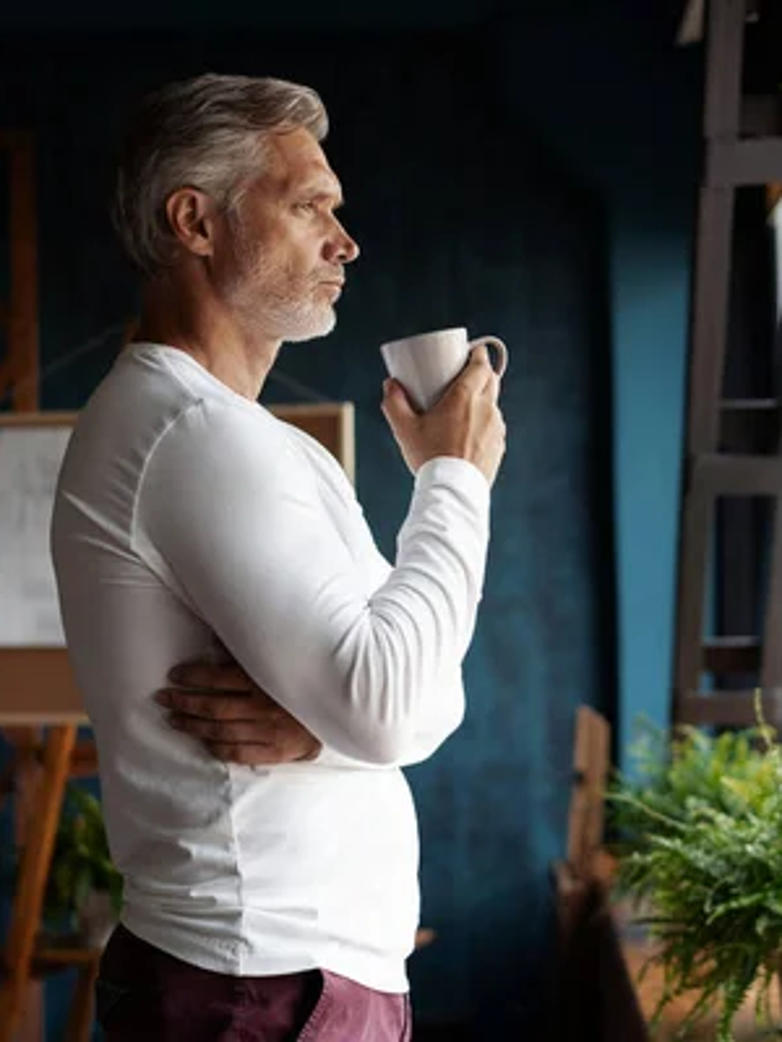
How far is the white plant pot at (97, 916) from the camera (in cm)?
406.6
